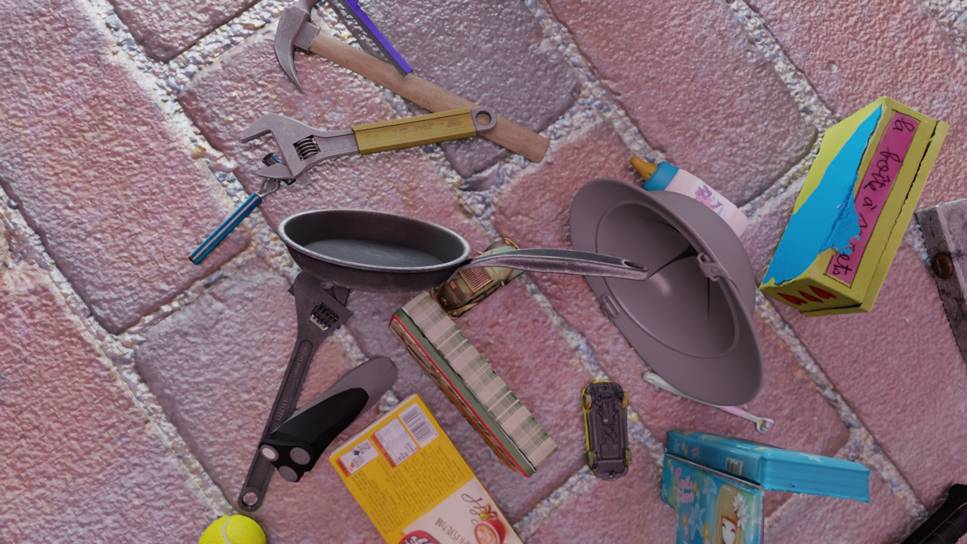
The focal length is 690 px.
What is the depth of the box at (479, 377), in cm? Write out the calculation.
Endpoints: (404, 304), (539, 466)
Actual size ≈ 21.3 cm
Size in the image = √((539 − 404)² + (466 − 304)²) = 211 px
Depth = focal length × actual size ÷ size in the image = 690 × 21.3 ÷ 211 = 69.7 cm
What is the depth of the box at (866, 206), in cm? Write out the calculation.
Endpoints: (898, 101), (806, 315)
Actual size ≈ 25.4 cm
Size in the image = √((898 − 806)² + (315 − 101)²) = 233 px
Depth = focal length × actual size ÷ size in the image = 690 × 25.4 ÷ 233 = 75.2 cm
